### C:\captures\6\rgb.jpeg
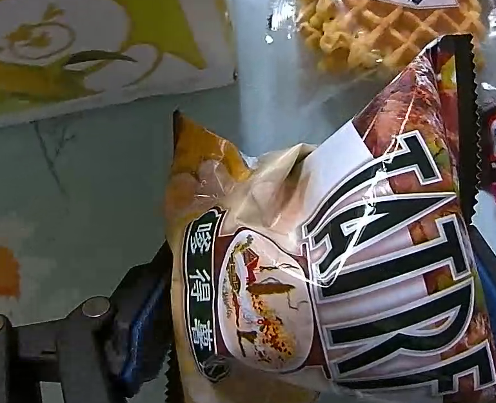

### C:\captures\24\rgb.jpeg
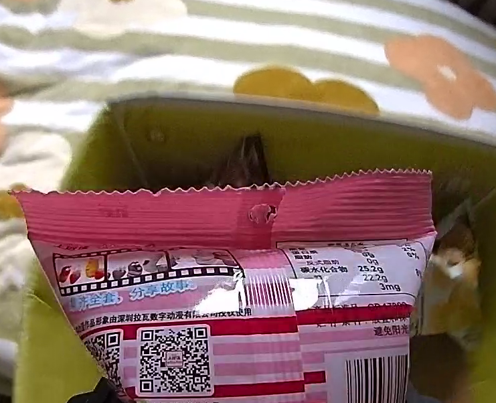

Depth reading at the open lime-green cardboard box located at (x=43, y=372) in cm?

15.2

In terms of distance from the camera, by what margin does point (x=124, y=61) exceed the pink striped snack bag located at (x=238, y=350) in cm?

67.3

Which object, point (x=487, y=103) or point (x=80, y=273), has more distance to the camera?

point (x=487, y=103)

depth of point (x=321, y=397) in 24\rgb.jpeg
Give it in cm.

7.8

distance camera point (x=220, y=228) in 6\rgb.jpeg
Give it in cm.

9.3

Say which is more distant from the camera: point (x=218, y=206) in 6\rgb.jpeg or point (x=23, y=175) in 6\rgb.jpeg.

point (x=23, y=175) in 6\rgb.jpeg

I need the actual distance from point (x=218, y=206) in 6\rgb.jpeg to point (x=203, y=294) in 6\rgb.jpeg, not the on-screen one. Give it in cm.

2.2

